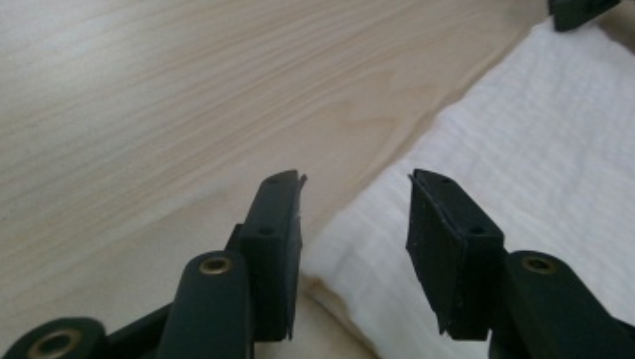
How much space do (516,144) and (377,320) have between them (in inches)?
4.86

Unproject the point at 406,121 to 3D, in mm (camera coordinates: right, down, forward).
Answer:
(43, -28, 186)

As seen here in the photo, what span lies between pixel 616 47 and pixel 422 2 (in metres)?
0.156

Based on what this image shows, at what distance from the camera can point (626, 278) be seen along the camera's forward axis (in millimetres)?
160

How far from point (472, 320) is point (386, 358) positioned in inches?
2.17

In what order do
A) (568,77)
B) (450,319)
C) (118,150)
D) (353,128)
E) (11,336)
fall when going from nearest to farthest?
1. (450,319)
2. (11,336)
3. (118,150)
4. (353,128)
5. (568,77)

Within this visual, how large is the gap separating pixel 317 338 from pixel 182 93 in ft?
0.368

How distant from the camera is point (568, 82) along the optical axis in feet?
0.788

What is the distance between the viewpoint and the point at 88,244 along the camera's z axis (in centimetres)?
12.0

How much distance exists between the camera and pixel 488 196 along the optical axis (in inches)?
6.68

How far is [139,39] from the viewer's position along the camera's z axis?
0.175 meters

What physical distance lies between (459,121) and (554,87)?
0.283 ft

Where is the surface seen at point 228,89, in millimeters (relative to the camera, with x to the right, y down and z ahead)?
(-39, -40, 171)

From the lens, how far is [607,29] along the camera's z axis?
0.301 metres

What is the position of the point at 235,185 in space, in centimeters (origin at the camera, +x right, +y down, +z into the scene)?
(-3.0, 0.2, 14.4)

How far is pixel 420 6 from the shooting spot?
25.4cm

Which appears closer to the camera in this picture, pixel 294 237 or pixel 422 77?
pixel 294 237

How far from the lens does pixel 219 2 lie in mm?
206

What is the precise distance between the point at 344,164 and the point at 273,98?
45 mm

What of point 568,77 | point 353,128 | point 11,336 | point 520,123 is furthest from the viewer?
point 568,77

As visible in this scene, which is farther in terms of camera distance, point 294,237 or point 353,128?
point 353,128

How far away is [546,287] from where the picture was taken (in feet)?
0.202
